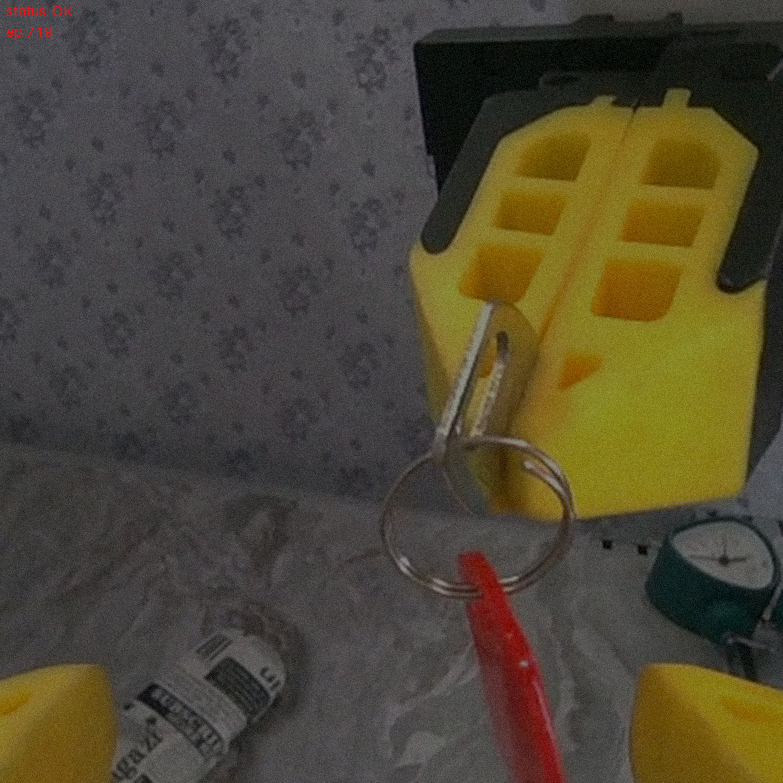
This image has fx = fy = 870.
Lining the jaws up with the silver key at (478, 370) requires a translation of 1.3 cm right and 2.8 cm up.
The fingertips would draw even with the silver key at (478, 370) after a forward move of 2.8 cm.
